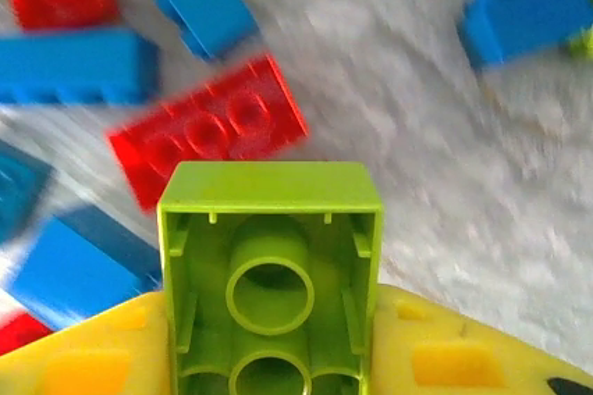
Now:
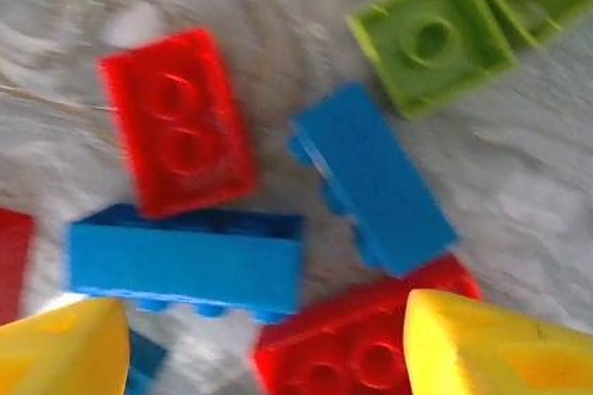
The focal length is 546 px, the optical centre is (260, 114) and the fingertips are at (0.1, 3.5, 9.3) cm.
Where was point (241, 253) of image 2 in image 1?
[93, 45]
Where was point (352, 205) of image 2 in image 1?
out of view
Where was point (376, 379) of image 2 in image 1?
[207, 150]
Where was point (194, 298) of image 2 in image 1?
[62, 85]
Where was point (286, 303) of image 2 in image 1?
[129, 78]
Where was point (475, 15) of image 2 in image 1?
out of view
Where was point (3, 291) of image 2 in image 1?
out of view
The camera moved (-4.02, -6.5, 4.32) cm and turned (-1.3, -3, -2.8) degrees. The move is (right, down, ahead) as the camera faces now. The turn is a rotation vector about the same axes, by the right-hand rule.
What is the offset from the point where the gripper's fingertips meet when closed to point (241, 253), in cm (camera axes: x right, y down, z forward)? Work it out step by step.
Match in image 1: (93, 45)
Lens distortion: small
Corrected for the turn = (93, 45) rotated by (1.3, 3, 2.8) degrees = (127, 26)
Shift in y = 26 − 253 = -227 px
Pixels from centre = 26 − 114 = -88 px
Depth = (focal length × move down − pixels from centre × move ahead) ÷ shift = (546 × (-6.5) − (-88) × 4.32) ÷ (-227) = (-3549 − (-380.16)) ÷ (-227) = -3168.84 ÷ (-227) = 14.0 cm
Right of the camera = (x − centre x) × depth ÷ focal length = (241 − 260) × 14.0 ÷ 546 = -0.5 cm
Down from the camera = (y − centre y) × depth ÷ focal length = (253 − 114) × 14.0 ÷ 546 = 3.6 cm
From the fingertips = (right, down, depth) − fingertips = (-0.5, 3.6, 14.0) − (0.1, 3.5, 9.3) = (-0.6, 0.1, 4.7) cm
If I closed now, would that point be between the fingertips? no
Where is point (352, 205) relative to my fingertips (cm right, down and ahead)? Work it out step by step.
Match in image 1: out of view, so can't triangulate
Depth by eye ≈ 13.7 cm
Right of the camera = (x − centre x) × depth ÷ focal length = (352 − 260) × 13.7 ÷ 546 = 2.3 cm
Down from the camera = (y − centre y) × depth ÷ focal length = (205 − 114) × 13.7 ÷ 546 = 2.3 cm
From the fingertips = (right, down, depth) − fingertips = (2.3, 2.3, 13.7) − (0.1, 3.5, 9.3) = (2.2, -1.2, 4.4) cm
If I closed now, would that point be between the fingertips? no
